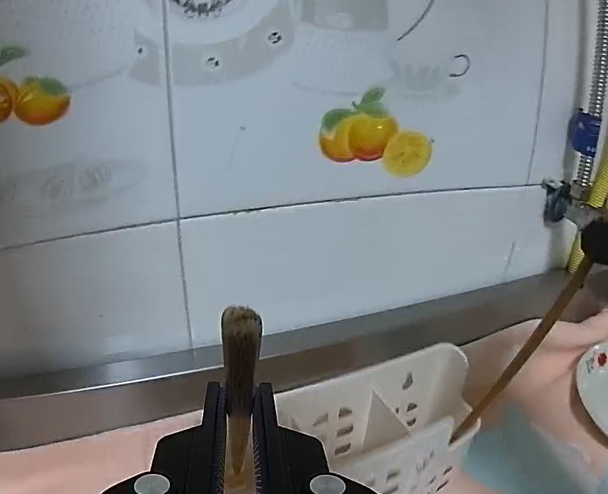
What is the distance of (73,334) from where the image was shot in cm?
29.8

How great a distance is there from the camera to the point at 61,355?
0.301 m

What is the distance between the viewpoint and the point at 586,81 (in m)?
0.386

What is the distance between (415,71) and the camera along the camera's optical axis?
31.4cm

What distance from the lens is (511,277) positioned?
464 mm

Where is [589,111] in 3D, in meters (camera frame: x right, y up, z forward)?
(0.285, 0.136, 0.368)

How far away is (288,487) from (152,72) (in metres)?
0.242

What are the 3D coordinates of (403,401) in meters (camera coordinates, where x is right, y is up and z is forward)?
(0.074, -0.109, 0.308)

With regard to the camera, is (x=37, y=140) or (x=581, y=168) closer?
(x=37, y=140)

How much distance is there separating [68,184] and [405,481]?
0.279 m

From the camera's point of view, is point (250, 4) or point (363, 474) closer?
point (363, 474)

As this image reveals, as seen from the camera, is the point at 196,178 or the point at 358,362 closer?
the point at 196,178

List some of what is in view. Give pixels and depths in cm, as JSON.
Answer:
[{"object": "slotted white plastic caddy", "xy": [383, 425], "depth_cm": 29.8}]

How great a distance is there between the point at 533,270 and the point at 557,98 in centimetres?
19.5

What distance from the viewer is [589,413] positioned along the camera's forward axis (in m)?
0.401

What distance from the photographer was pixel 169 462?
84 mm

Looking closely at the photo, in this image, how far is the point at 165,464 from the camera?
8.4cm

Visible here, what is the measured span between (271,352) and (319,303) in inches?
2.24
